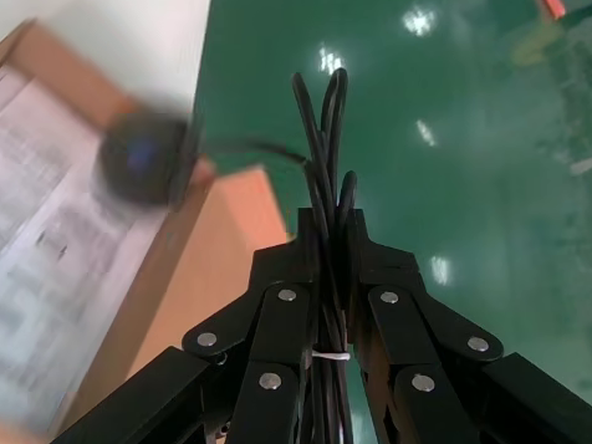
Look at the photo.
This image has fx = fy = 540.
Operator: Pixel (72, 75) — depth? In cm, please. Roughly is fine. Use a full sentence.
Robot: The distance from the camera to pixel (72, 75) is 41cm.
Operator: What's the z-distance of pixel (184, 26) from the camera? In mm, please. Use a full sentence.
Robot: Relative to the camera, pixel (184, 26) sits at a depth of 500mm.
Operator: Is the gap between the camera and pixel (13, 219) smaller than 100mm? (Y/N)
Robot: N
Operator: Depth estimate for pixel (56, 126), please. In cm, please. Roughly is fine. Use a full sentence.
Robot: Pixel (56, 126) has a depth from the camera of 39cm.
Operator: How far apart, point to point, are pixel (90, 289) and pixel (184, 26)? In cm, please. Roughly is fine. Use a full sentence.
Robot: The real-world distance between pixel (90, 289) and pixel (184, 26) is approximately 26cm.
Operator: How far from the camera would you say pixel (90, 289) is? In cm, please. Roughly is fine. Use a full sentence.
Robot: The range from the camera to pixel (90, 289) is 37cm.
